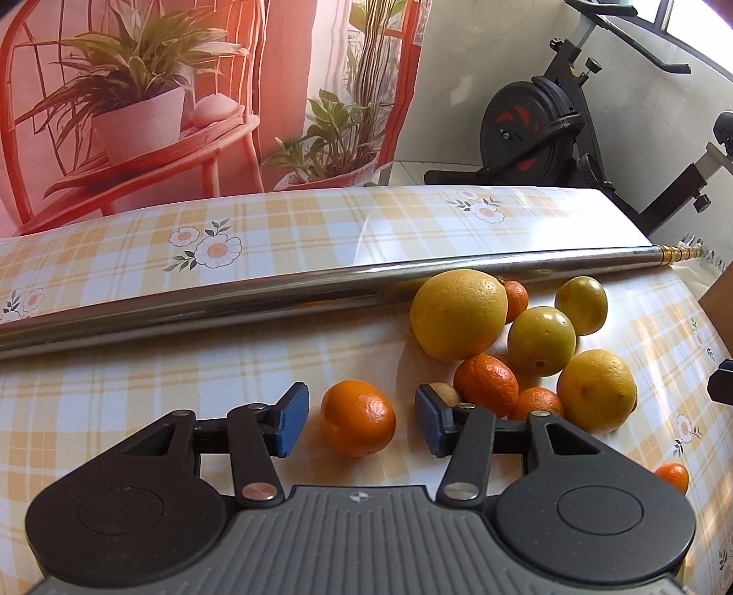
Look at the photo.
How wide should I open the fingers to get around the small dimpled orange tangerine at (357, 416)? 3.5 cm
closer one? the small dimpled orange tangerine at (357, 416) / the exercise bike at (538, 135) the small dimpled orange tangerine
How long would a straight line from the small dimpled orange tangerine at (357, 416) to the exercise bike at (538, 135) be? 113.3 cm
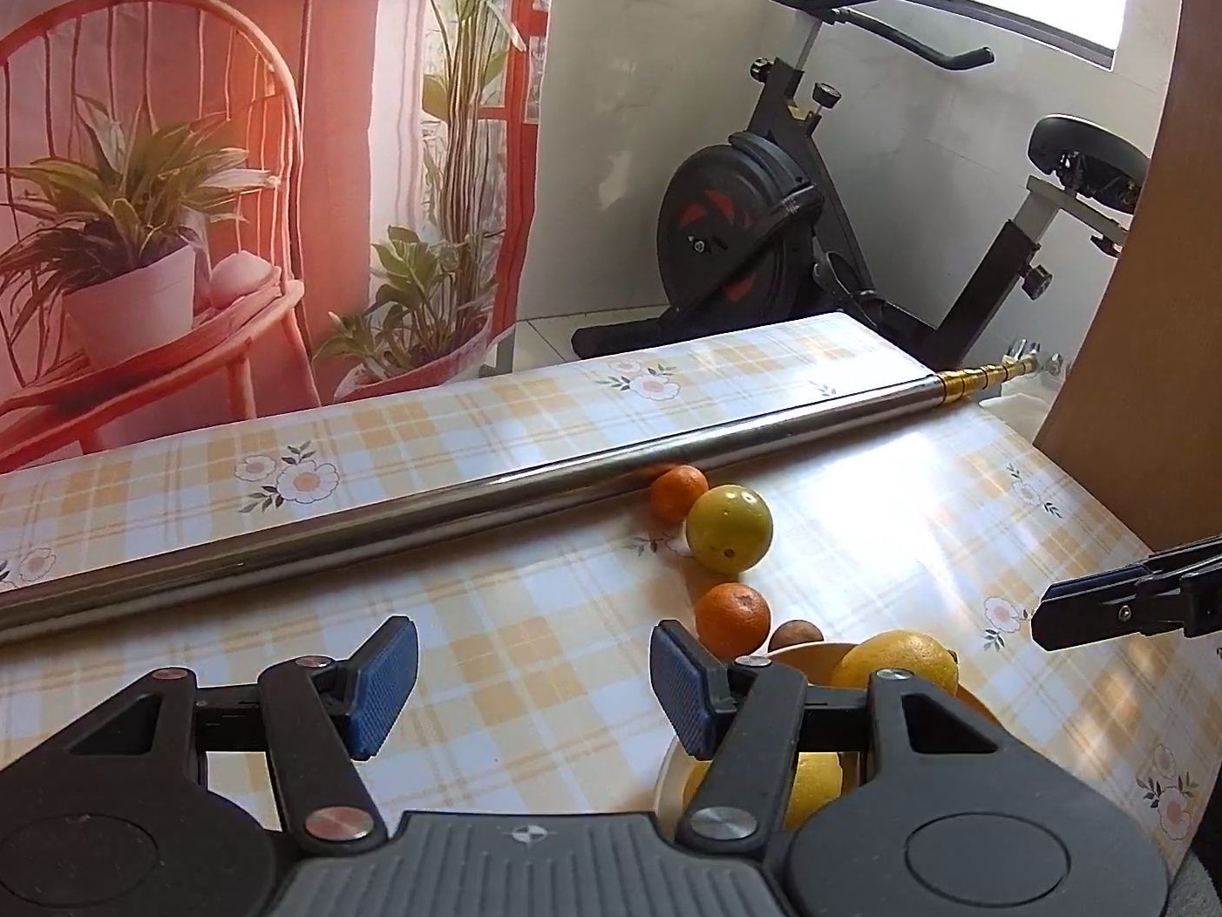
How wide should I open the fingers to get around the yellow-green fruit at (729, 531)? 4.7 cm
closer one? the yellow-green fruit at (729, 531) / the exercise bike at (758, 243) the yellow-green fruit
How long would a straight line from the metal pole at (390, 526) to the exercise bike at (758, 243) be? 108.8 cm
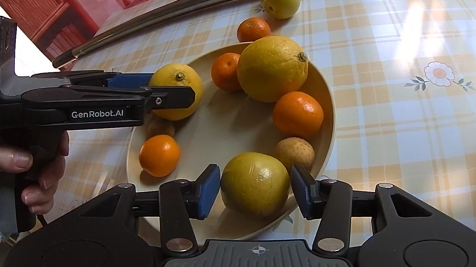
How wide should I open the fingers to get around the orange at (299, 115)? 3.7 cm
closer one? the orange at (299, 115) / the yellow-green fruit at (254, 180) the yellow-green fruit
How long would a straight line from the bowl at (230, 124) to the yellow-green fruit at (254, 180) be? 11.8 cm
